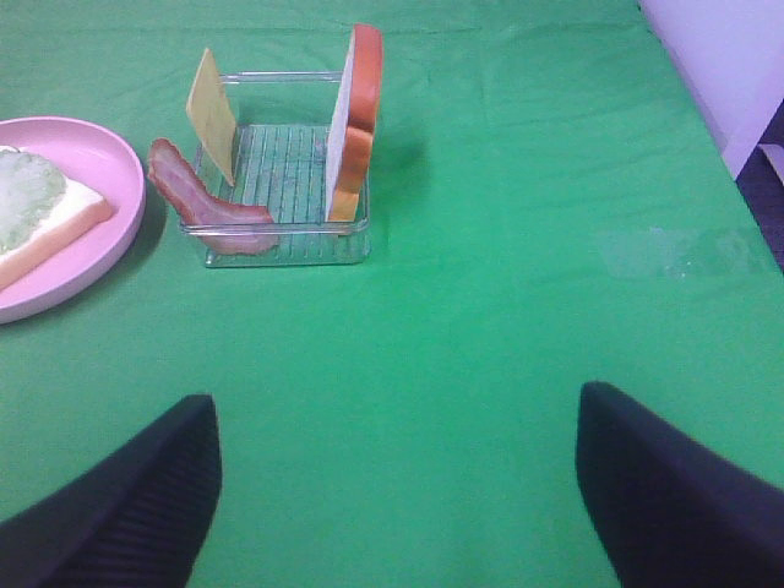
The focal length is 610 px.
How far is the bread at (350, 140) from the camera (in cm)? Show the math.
True size ≈ 14.0 cm
Opposite edges: (337, 220), (369, 26)
Size in the image = √((369 − 337)² + (220 − 26)²) = 197 px
Depth = focal length × true size ÷ size in the image = 610 × 14.0 ÷ 197 = 43.4 cm
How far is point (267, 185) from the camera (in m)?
0.52
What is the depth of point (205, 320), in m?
0.43
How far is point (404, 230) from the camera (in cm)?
48.8
